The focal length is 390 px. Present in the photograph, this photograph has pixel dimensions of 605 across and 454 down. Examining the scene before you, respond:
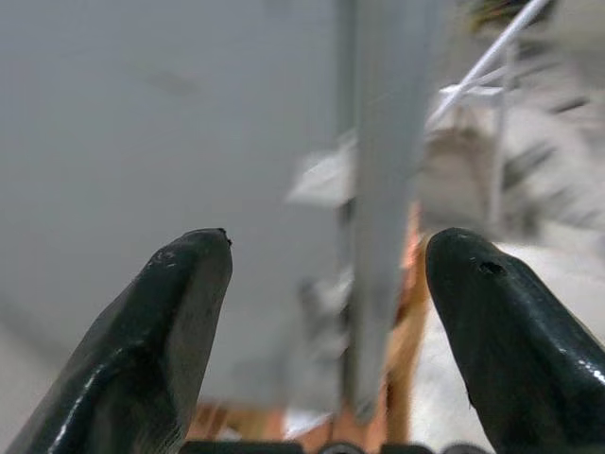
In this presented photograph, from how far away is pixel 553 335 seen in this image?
6.0 cm

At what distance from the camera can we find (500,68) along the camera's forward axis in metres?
0.787

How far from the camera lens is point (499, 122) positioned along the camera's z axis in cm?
84.7

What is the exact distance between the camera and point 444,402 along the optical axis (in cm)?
75.4

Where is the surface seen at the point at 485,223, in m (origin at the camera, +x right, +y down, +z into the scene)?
(0.469, -0.005, 1.008)

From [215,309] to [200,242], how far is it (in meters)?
0.018

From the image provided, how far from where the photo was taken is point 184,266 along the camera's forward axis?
0.074 m

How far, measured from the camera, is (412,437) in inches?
28.35

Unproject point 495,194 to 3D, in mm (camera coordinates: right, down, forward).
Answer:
(477, -79, 969)

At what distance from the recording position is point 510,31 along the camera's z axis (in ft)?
2.417

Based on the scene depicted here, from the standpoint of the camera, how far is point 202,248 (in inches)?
3.21

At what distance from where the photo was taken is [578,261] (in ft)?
3.020

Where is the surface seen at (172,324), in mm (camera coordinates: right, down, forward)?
(-22, 17, 64)

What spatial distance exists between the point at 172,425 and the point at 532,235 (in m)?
1.086
